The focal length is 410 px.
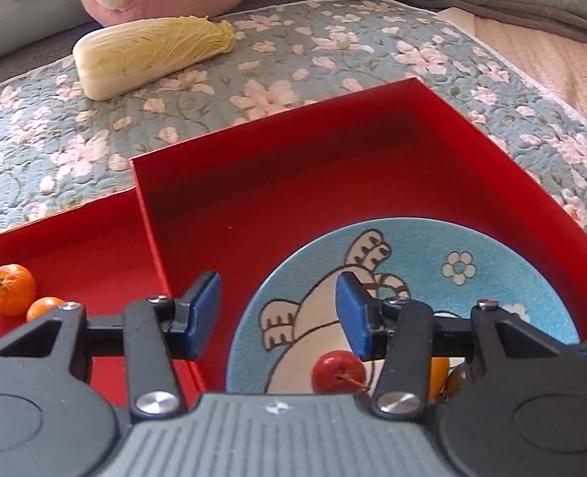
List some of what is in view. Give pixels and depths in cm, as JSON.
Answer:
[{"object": "smaller red box", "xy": [71, 247], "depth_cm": 28.7}, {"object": "napa cabbage", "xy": [153, 56], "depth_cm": 41.4}, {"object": "plate", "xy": [486, 275], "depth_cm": 24.8}, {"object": "flowered quilt", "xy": [6, 149], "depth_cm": 37.7}]

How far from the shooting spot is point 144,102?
1.351 feet

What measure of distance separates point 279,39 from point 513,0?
439 mm

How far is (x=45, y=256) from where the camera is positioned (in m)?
0.28

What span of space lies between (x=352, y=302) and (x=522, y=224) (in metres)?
0.20

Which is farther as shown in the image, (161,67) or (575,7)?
(575,7)

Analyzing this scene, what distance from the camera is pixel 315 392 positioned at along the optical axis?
0.665 ft

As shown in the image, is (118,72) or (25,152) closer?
(25,152)

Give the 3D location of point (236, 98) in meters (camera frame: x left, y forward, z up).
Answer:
(0.060, 0.411, 0.147)

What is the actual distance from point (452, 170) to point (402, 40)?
0.832ft

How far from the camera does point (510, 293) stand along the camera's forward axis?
0.24 metres

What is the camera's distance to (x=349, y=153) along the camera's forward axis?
33.0 cm

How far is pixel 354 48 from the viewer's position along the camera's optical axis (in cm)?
46.3

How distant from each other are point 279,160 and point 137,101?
0.22 metres

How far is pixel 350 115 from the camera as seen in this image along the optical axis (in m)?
0.31

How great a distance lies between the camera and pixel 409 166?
326 millimetres

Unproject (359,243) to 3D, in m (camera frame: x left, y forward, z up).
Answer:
(-0.041, 0.257, -0.003)
